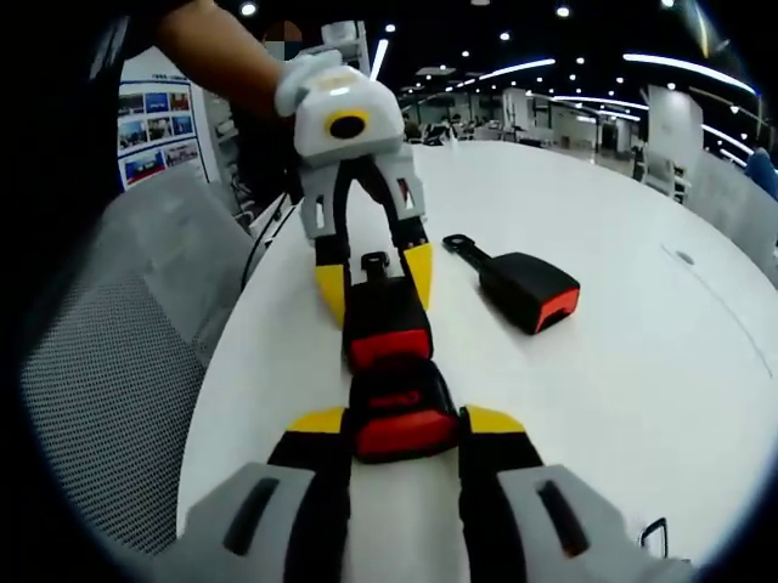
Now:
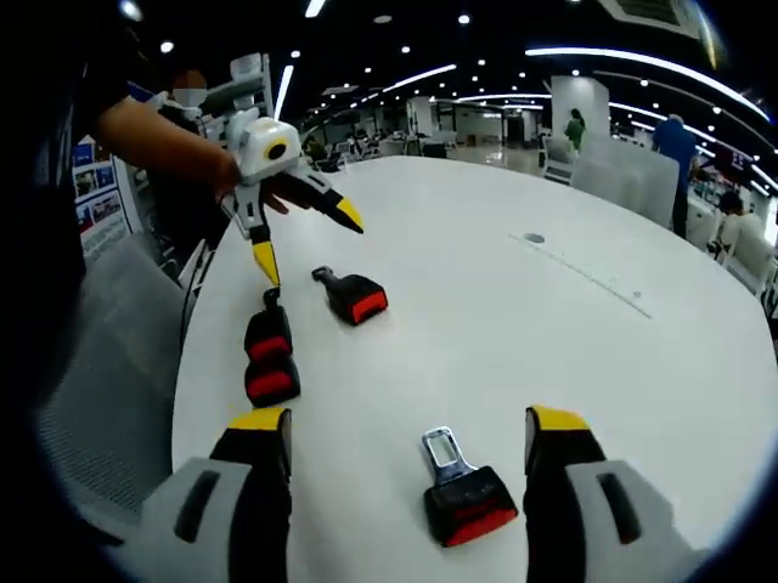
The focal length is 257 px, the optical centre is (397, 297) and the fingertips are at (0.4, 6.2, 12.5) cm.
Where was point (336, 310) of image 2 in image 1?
[494, 300]
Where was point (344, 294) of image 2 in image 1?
[524, 285]
